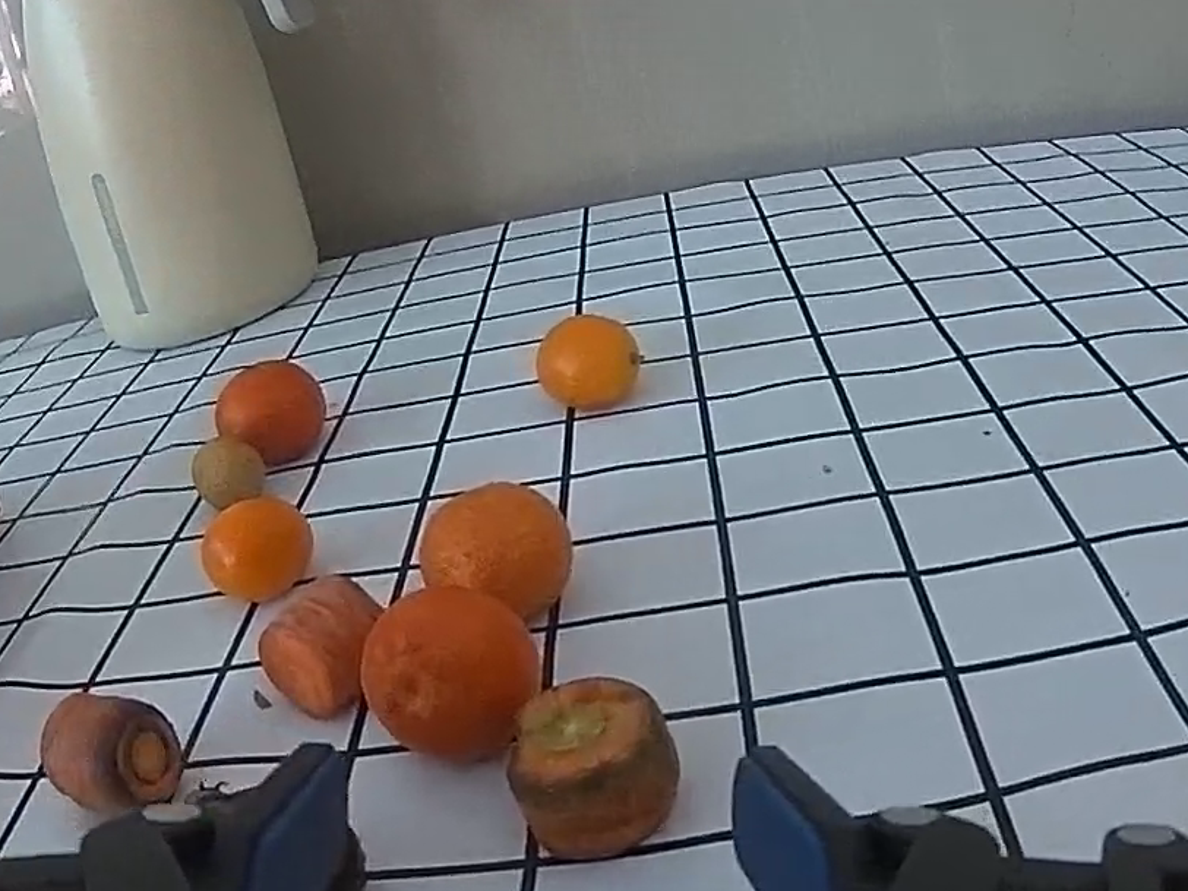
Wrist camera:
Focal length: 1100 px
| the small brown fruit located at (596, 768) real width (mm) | 33 |
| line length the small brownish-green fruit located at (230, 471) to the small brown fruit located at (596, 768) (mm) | 213 |
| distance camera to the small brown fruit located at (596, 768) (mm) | 205 |
